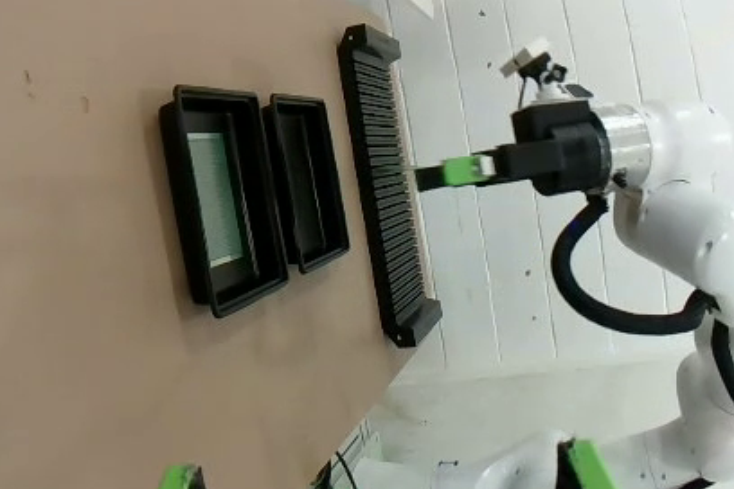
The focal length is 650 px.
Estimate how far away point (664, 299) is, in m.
2.002
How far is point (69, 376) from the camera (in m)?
0.379
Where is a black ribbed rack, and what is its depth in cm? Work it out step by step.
Location: (409, 315)
Opposite edges: (364, 26), (415, 346)
Apparent size = √((415 − 364)² + (346 − 26)²) = 324 px
Actual size ≈ 47.4 cm
Distance = focal length × actual size / apparent size = 650 × 47.4 / 324 = 95.1 cm
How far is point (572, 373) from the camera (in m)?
2.051
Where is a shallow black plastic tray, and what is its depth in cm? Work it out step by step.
Location: (220, 117)
Opposite edges: (204, 89), (243, 307)
Apparent size = √((243 − 204)² + (307 − 89)²) = 221 px
Actual size ≈ 19.1 cm
Distance = focal length × actual size / apparent size = 650 × 19.1 / 221 = 56.2 cm
